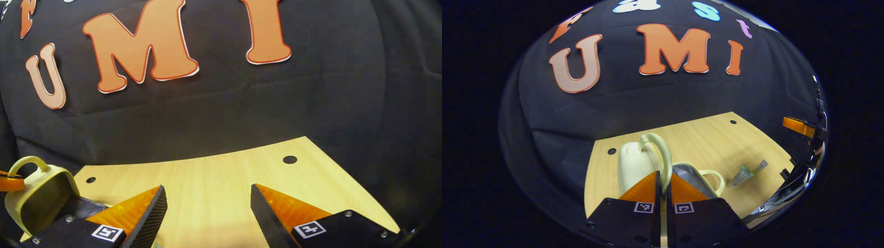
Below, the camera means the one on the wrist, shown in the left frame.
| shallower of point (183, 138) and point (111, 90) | point (111, 90) |
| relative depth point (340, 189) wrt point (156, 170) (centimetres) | -25 |
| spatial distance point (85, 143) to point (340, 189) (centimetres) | 99 |
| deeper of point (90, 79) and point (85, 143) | point (85, 143) |
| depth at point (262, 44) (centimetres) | 51 |
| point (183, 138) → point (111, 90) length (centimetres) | 33 |
